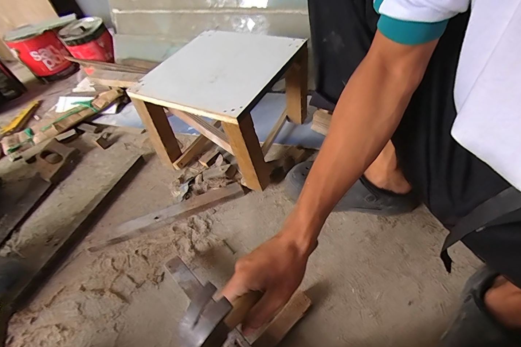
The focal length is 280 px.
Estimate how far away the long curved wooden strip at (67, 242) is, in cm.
63.9
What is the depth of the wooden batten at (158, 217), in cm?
63.1
